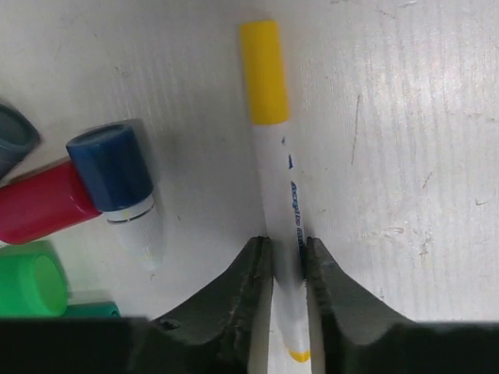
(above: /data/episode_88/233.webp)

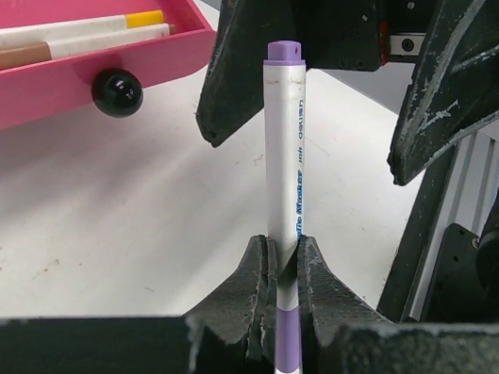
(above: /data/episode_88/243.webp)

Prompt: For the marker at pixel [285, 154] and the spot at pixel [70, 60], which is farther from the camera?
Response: the spot at pixel [70, 60]

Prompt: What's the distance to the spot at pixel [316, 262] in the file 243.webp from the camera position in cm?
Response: 11.1 cm

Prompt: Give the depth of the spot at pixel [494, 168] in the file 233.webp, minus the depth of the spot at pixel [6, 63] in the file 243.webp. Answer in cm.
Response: -12.8 cm

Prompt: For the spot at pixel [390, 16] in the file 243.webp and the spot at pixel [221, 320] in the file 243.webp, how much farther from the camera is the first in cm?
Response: 11.0 cm

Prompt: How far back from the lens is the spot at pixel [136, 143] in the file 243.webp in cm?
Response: 39.8 cm

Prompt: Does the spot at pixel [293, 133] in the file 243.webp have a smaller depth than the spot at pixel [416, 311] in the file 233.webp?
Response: yep

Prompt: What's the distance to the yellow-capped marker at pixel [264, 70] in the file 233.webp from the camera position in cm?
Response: 12.7 cm

